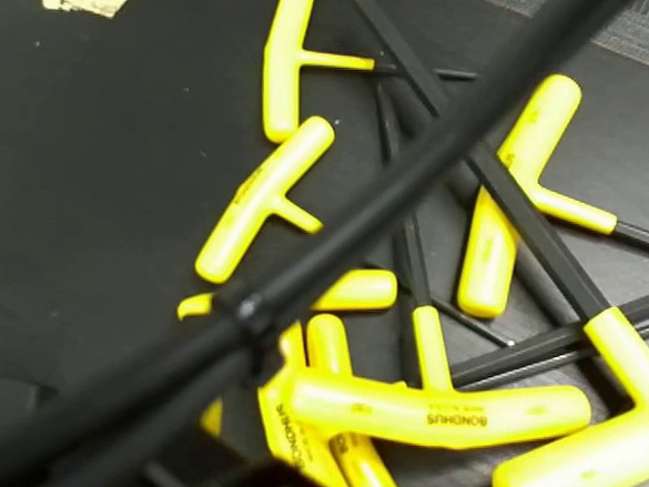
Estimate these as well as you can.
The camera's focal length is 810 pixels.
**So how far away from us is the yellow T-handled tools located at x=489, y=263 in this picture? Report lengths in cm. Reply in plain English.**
In camera coordinates, the yellow T-handled tools located at x=489, y=263 has a depth of 29.9 cm.

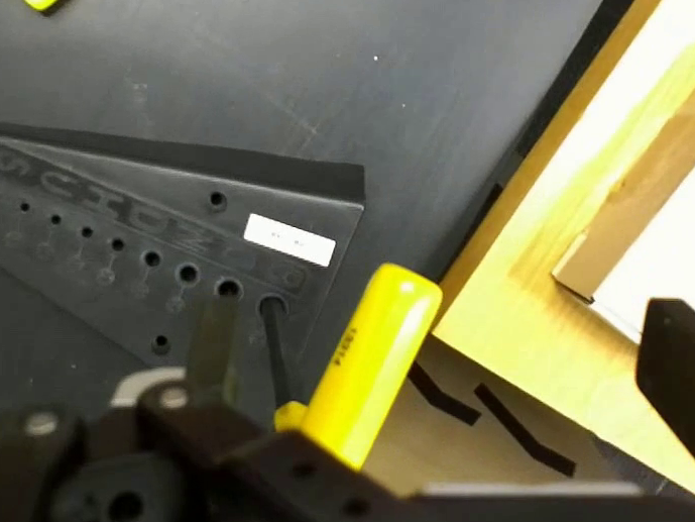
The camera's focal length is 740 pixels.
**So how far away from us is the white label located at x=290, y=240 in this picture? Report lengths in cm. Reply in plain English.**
In camera coordinates, the white label located at x=290, y=240 has a depth of 35.3 cm.

